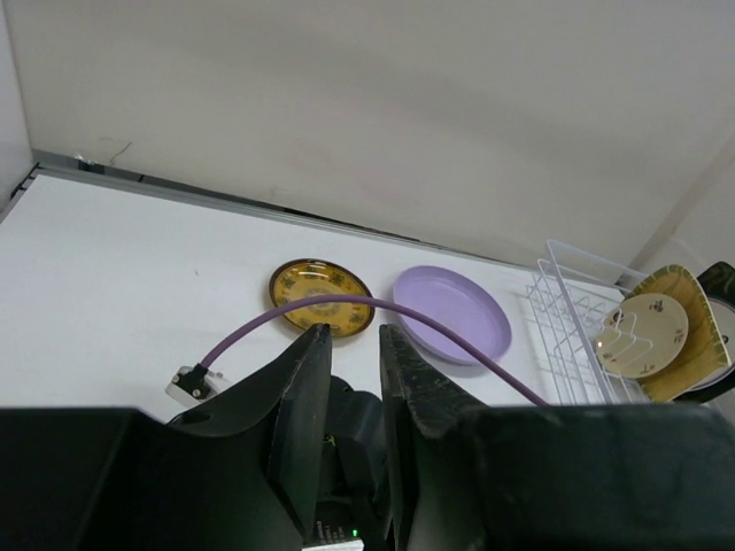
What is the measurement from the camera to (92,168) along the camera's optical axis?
0.67m

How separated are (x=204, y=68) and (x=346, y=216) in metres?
0.32

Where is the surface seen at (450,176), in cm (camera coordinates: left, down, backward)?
(-14.0, -18.5, -78.4)

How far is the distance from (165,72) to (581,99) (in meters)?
0.63

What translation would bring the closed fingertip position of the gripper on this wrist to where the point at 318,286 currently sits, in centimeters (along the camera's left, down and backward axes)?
(6.9, -1.0, -49.6)

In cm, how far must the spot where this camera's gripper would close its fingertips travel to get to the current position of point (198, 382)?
21.6

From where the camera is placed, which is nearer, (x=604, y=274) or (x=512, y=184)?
(x=512, y=184)

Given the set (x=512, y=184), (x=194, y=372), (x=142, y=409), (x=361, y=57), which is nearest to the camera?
(x=194, y=372)

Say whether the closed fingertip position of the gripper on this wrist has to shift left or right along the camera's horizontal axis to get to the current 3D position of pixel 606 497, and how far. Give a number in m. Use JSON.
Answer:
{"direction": "right", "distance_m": 0.022}

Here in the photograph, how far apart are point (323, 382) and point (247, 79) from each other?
60.6 centimetres

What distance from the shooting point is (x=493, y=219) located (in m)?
0.86

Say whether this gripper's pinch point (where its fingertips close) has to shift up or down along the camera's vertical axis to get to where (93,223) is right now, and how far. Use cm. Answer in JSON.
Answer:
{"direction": "up", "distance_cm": 9.4}

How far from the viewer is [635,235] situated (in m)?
0.95

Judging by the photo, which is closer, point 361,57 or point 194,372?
point 194,372

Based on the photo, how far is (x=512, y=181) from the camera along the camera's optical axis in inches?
31.96

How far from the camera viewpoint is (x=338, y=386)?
0.894 ft

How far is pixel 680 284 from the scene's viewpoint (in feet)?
2.24

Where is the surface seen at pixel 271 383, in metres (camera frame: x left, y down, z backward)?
(0.020, 0.021, -0.092)

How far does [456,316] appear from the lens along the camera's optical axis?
2.307ft

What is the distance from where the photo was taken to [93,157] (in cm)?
66.6

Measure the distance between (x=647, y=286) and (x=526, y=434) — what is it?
0.84 metres

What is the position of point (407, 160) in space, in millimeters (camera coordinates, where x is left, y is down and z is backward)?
(-61, -204, -750)

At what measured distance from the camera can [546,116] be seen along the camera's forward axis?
736 mm

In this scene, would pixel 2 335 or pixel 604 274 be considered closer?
pixel 2 335

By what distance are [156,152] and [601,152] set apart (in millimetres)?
747

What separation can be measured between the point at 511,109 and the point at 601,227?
0.36 m

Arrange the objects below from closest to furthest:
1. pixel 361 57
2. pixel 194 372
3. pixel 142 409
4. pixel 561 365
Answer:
pixel 194 372, pixel 142 409, pixel 361 57, pixel 561 365
